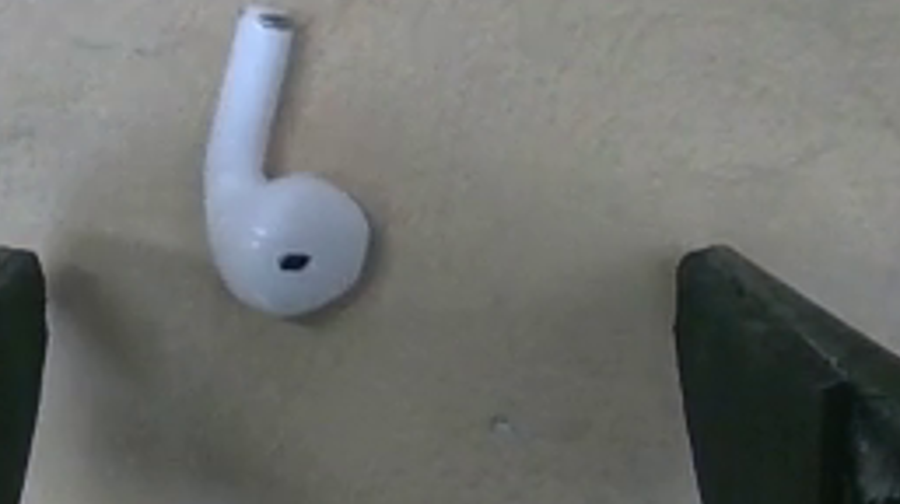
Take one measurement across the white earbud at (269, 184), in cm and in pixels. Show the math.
Physical size ≈ 2.8 cm
Endpoints: (226, 70), (317, 309)
Apparent size = √((317 − 226)² + (309 − 70)²) = 256 px
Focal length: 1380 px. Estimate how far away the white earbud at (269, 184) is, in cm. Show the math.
Distance = focal length × physical size / apparent size = 1380 × 2.8 / 256 = 15.1 cm
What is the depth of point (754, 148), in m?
0.15
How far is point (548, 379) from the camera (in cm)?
15.6
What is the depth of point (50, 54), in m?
0.15
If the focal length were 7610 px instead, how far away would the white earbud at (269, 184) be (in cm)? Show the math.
Distance = focal length × physical size / apparent size = 7610 × 2.8 / 256 = 83.2 cm
